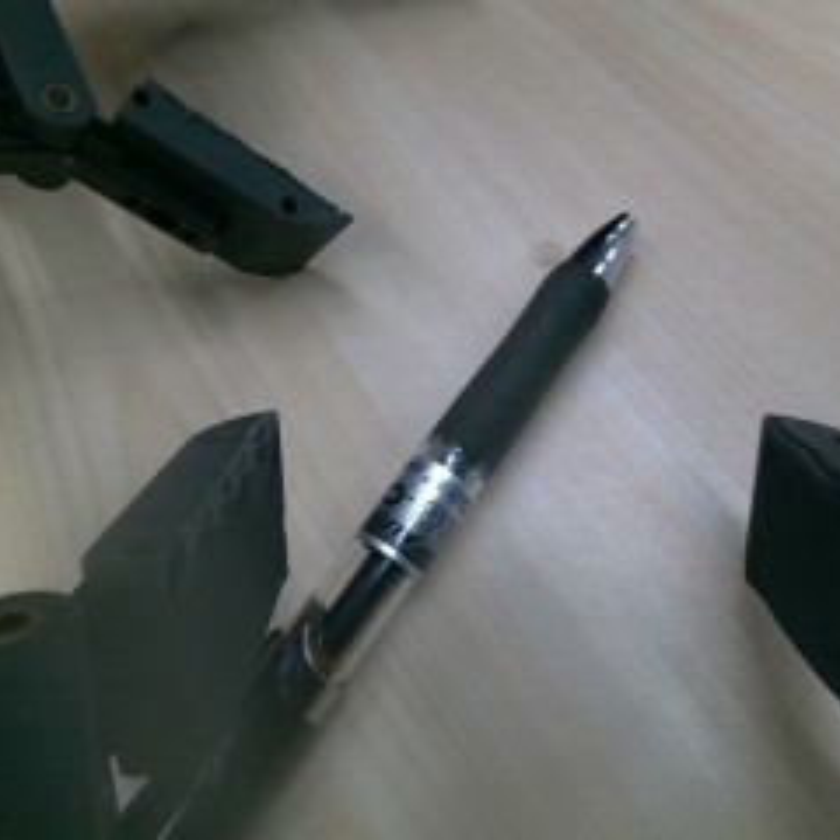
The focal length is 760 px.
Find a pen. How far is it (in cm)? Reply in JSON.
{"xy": [313, 652], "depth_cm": 10.4}
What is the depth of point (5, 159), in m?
0.11
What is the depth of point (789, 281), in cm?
13.2
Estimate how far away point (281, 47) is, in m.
0.18
